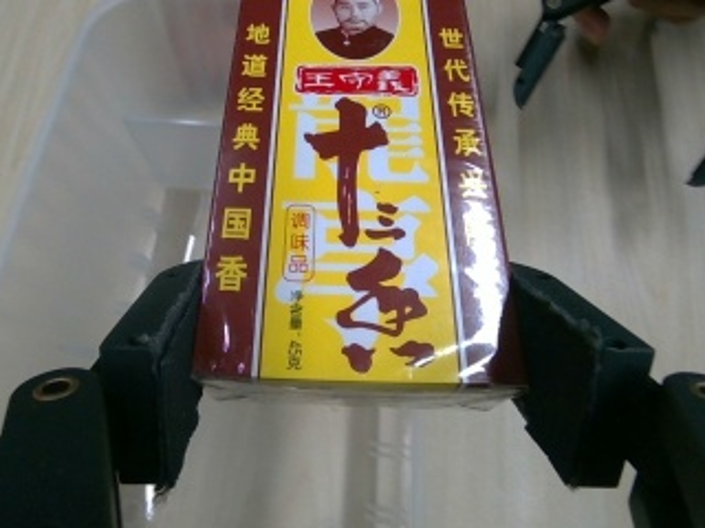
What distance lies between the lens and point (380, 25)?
12.1 cm

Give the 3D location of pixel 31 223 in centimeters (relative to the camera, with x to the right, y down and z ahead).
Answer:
(-11.2, -1.4, 15.7)

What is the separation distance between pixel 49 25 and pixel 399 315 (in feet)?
1.12

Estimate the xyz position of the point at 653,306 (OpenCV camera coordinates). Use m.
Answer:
(0.148, 0.021, 0.249)

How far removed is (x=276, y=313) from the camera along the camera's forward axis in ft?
0.28

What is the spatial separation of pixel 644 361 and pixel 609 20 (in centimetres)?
24.5

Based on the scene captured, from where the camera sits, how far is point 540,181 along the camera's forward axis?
27.2cm

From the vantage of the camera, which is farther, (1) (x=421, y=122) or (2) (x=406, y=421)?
(2) (x=406, y=421)

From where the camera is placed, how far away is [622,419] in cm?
7.3

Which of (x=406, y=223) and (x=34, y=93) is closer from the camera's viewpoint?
(x=406, y=223)

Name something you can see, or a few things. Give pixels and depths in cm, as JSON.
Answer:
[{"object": "tub", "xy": [62, 221], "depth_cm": 17.3}, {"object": "box", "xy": [353, 207], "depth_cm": 9.4}]

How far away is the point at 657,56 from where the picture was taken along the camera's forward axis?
1.004 feet

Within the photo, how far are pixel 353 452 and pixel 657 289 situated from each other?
0.565 ft

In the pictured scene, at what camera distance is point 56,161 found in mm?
167

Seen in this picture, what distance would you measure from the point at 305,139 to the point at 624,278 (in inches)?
8.49

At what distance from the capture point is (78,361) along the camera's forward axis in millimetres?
187

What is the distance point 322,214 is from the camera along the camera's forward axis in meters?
0.09

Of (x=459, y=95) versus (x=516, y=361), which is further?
(x=459, y=95)
